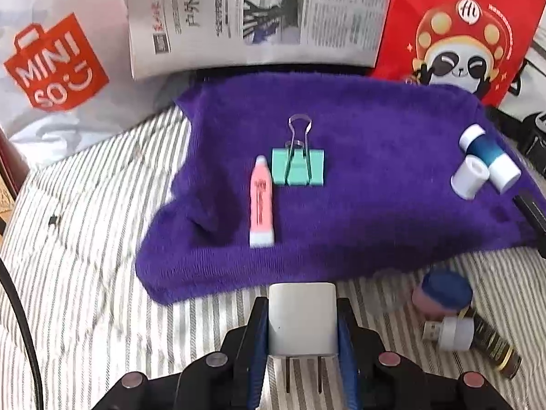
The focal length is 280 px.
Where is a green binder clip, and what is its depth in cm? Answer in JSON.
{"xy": [296, 165], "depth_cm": 21.7}
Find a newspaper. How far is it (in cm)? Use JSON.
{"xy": [281, 7], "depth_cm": 21.5}
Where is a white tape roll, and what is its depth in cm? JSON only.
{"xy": [472, 173], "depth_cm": 21.9}
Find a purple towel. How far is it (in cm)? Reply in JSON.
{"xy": [386, 206], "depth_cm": 22.1}
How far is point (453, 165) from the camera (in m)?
0.264
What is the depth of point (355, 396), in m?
0.069
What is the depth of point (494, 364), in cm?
15.7
